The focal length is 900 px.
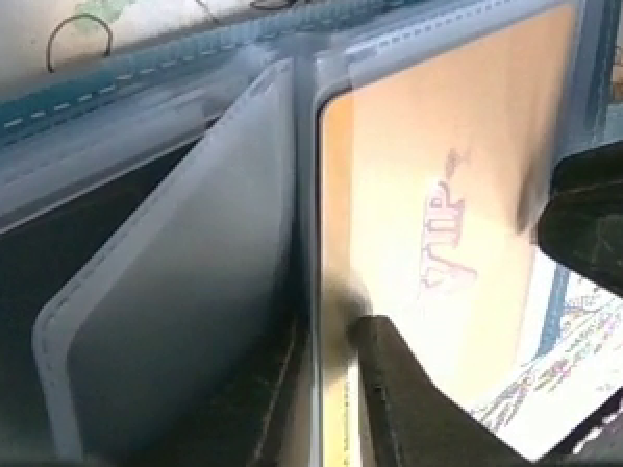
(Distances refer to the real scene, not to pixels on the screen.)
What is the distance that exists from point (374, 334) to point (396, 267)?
0.022 meters

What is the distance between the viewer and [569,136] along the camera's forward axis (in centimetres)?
17.0

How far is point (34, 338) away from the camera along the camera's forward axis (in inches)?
4.26

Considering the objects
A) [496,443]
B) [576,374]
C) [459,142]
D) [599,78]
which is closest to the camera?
[496,443]

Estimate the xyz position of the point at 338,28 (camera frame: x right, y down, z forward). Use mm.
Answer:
(4, -29, 127)

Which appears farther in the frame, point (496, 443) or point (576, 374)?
point (576, 374)

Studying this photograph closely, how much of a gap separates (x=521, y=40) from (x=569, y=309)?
0.095m

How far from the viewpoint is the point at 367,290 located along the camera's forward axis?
15.0 centimetres

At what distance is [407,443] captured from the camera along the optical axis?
8.9 centimetres

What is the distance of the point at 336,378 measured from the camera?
0.154m

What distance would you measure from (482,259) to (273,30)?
6.8 cm

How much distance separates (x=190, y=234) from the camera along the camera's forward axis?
0.114 metres

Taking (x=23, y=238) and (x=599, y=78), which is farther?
(x=599, y=78)

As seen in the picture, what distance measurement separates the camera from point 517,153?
0.527 feet

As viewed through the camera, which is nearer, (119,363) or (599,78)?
(119,363)

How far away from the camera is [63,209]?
10.7cm

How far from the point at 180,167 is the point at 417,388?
4.0 centimetres

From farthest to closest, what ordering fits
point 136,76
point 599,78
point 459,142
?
point 599,78 > point 459,142 > point 136,76

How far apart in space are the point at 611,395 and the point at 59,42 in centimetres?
21.3

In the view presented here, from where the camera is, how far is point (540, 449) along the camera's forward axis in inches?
9.94

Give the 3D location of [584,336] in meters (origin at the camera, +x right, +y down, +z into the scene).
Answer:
(0.072, 0.027, 0.234)

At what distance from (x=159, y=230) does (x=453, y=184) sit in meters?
0.061

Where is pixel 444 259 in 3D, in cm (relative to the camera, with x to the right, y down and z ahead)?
(2.4, 0.5, 16.0)
